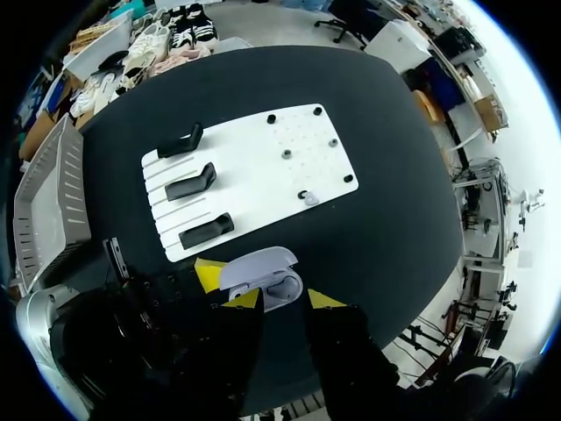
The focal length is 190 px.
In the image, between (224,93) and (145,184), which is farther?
(224,93)

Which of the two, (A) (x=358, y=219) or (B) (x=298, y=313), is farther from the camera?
(A) (x=358, y=219)

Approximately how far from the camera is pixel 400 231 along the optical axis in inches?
12.02

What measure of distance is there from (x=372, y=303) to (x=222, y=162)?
0.339m

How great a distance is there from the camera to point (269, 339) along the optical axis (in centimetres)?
24.1

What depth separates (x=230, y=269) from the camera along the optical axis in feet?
0.324

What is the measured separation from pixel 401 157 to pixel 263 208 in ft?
1.000

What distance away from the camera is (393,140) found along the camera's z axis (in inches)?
12.32

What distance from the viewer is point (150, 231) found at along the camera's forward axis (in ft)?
0.681

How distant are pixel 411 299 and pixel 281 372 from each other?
0.312 m

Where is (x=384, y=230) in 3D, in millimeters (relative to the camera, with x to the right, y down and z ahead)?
(177, 18, 295)

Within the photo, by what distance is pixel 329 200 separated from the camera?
0.269 metres

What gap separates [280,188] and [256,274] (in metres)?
0.165

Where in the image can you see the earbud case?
[260,277]

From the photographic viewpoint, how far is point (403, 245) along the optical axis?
30.8cm

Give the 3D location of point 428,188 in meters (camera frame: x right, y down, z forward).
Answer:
(0.341, -0.076, 0.337)

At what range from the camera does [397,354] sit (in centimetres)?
112.4

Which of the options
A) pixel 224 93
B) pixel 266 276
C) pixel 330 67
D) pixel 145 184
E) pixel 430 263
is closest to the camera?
pixel 266 276
